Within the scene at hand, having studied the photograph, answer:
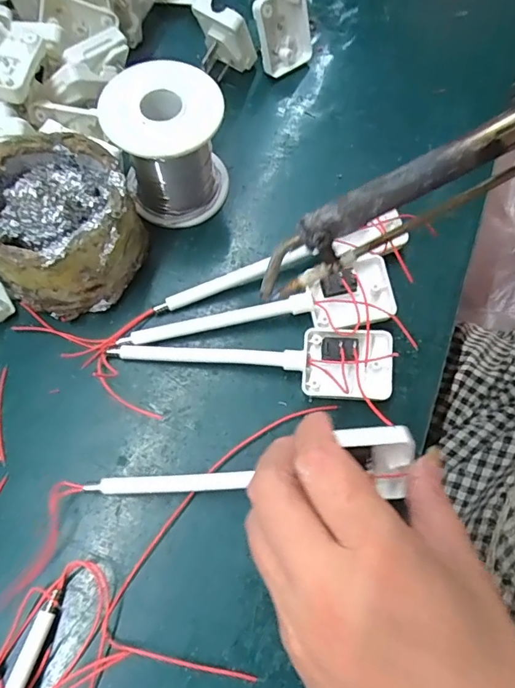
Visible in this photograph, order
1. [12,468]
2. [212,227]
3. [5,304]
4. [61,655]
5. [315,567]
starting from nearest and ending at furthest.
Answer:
[315,567] < [61,655] < [12,468] < [5,304] < [212,227]

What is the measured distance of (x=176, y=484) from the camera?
236 millimetres

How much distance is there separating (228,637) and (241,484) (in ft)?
0.237

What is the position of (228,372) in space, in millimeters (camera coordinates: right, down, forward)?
(-16, 16, 275)

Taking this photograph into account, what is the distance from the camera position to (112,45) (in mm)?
319

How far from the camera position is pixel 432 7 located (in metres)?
0.379

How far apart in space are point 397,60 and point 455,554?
13.43 inches

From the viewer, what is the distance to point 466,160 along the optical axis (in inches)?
6.51

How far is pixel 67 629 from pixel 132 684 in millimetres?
40

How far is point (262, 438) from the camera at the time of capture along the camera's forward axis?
10.29 inches

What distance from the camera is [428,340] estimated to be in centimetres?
28.1

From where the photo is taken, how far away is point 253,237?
30.7cm

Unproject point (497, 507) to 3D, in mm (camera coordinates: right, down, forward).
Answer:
(148, 101, 298)

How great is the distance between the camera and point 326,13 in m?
0.382

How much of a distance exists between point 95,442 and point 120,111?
178 mm

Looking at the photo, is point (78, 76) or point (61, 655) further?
point (78, 76)

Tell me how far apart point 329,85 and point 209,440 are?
268mm

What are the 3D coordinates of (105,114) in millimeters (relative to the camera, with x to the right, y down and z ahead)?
(-81, -122, 257)

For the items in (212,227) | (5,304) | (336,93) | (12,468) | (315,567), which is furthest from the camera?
(336,93)

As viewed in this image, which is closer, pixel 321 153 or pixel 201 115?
pixel 201 115

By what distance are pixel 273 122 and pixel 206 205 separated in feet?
0.285

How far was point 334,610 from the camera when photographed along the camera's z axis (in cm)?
15.8

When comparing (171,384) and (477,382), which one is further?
(477,382)
